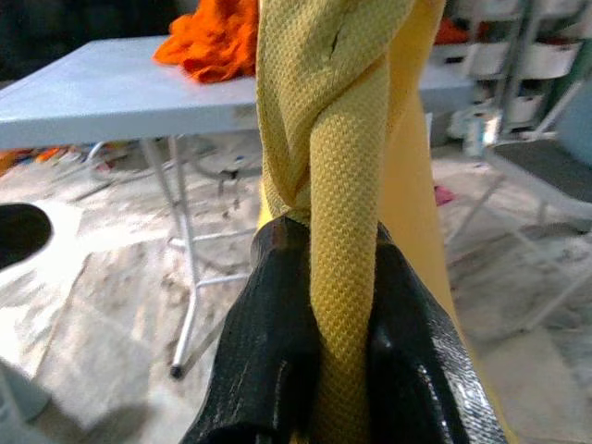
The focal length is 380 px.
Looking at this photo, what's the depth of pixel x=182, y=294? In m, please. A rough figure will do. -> It's about 1.21 m away.
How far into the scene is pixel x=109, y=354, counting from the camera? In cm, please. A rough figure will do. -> Roughly 103 cm from the viewpoint.
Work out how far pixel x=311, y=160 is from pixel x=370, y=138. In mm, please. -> roughly 11 mm
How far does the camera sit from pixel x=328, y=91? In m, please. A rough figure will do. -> Pixel x=328, y=91 sits about 0.06 m away.
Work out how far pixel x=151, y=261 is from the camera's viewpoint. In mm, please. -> It's 1335 mm away.
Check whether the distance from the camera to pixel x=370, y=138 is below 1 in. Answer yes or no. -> No
